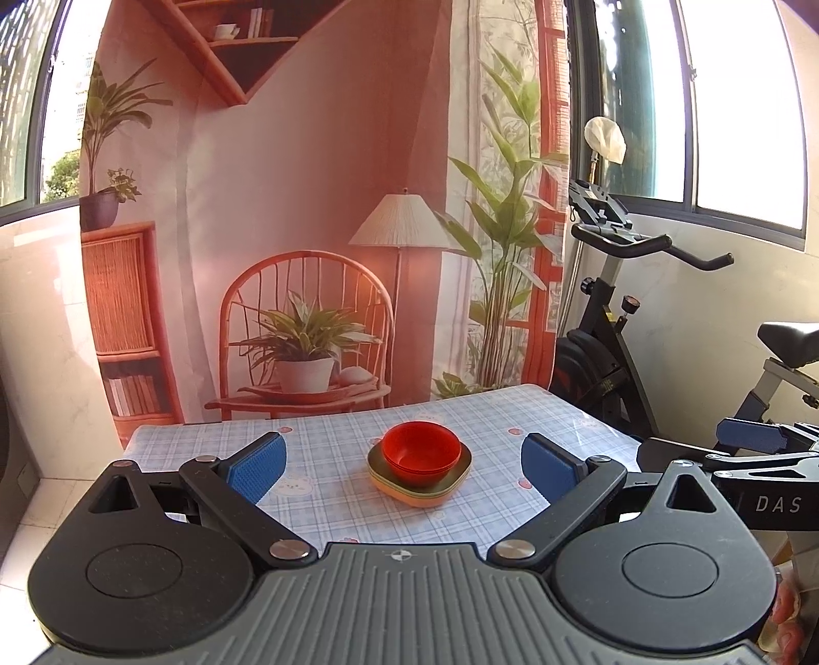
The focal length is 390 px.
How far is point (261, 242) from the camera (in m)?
0.698
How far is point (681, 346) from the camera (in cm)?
96.6
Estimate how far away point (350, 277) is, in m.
0.791
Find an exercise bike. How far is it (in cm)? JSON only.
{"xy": [595, 375], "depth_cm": 99.2}
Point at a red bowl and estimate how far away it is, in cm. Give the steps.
Location: (419, 448)
Edges: (381, 447), (459, 457)
Size in the image = √((459 − 381)² + (457 − 447)²) = 79 px
Real size ≈ 11.0 cm
Distance from the camera = focal length × real size / size in the image = 390 × 11.0 / 79 = 54.3 cm
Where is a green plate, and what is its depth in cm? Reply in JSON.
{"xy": [376, 463], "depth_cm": 53.0}
